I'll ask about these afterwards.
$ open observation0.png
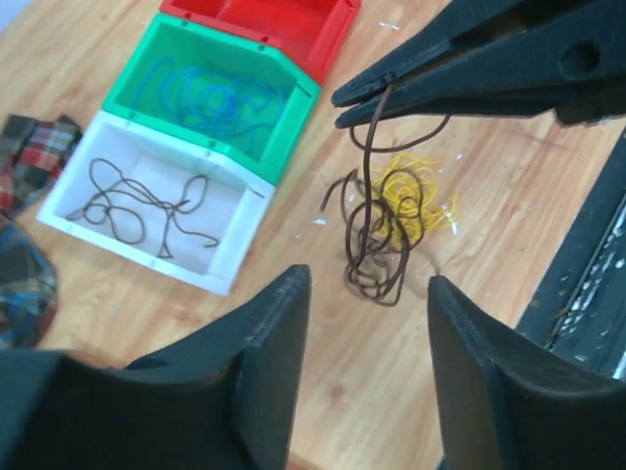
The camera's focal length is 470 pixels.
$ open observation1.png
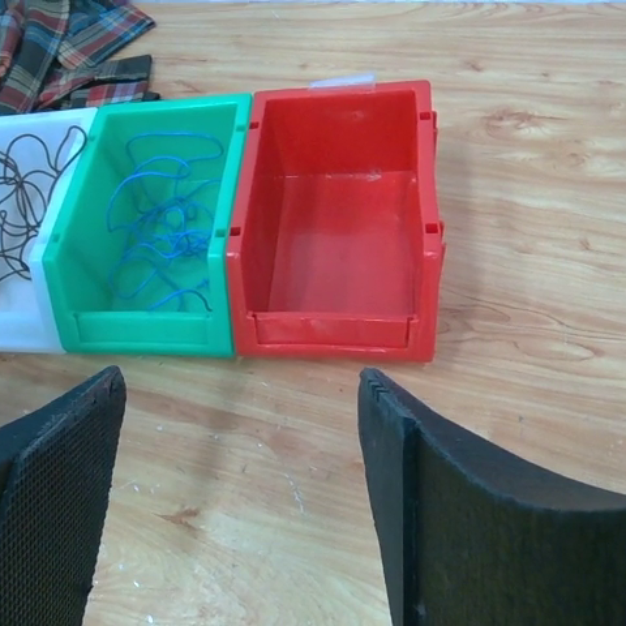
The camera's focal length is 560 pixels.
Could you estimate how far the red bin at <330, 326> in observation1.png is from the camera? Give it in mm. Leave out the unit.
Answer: 333
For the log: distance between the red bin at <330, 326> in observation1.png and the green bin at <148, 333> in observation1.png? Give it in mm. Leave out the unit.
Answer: 117
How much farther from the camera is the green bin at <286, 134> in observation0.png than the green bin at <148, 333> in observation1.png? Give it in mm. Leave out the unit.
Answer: 127
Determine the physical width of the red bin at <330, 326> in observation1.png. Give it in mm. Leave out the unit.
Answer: 120
